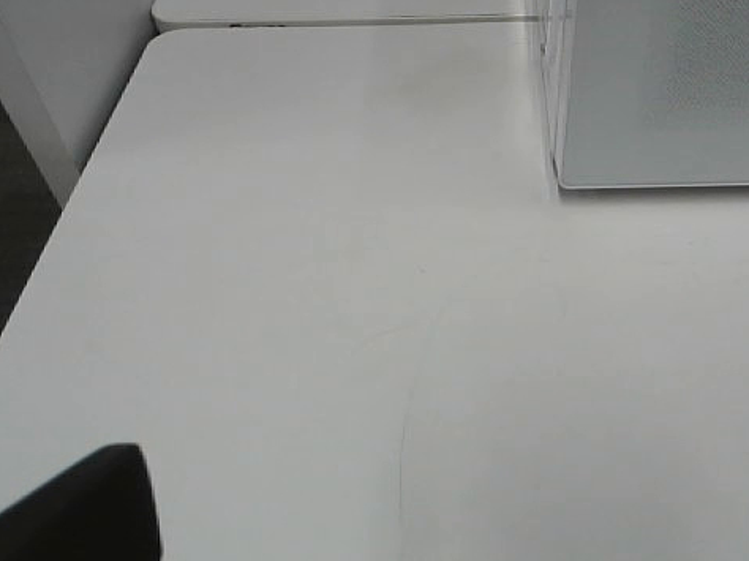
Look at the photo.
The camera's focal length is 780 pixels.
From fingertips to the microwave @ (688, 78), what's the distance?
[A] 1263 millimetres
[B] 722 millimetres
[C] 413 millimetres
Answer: C
